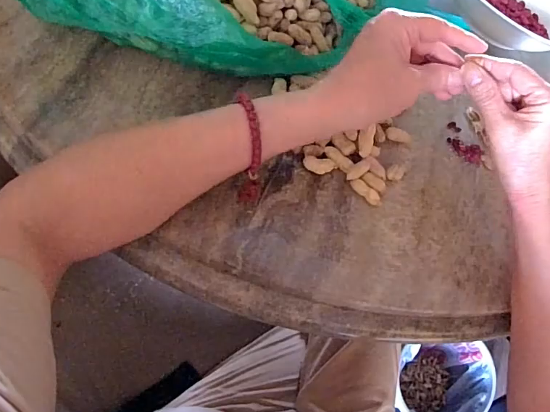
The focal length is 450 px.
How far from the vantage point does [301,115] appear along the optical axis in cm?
27.9

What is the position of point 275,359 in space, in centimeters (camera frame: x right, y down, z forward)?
(-0.6, 19.1, 53.4)

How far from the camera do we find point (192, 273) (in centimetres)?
31.8

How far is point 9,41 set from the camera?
33.5 cm

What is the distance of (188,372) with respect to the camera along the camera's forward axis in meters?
0.562

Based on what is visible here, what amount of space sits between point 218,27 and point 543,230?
28.8 cm

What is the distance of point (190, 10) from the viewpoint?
0.299 metres

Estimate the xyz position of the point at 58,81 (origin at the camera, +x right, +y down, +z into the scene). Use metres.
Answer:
(-0.185, -0.093, 0.330)

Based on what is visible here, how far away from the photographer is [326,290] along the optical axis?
313mm

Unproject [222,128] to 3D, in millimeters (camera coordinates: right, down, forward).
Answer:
(-33, -46, 268)

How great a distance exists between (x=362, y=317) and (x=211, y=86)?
0.223 metres

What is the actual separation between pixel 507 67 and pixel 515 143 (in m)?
0.059

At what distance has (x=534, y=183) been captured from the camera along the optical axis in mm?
285

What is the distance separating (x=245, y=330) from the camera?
59.7cm

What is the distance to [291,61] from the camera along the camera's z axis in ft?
1.135
